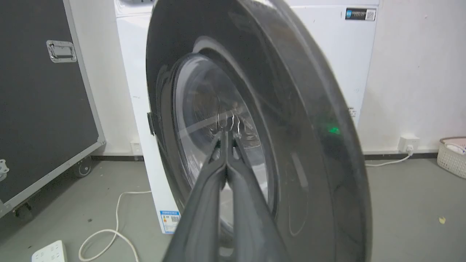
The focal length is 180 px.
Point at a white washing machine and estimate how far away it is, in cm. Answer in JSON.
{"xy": [343, 33], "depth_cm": 38.5}
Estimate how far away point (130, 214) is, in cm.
77.2
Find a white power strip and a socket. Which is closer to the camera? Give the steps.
White power strip: at (52, 253), depth ≈ 57.7 cm
Socket: at (408, 139), depth ≈ 96.4 cm
Compare the depths: 57.7 < 96.4
Closer to the camera: white power strip
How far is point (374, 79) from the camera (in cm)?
90.3
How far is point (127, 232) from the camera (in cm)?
68.4
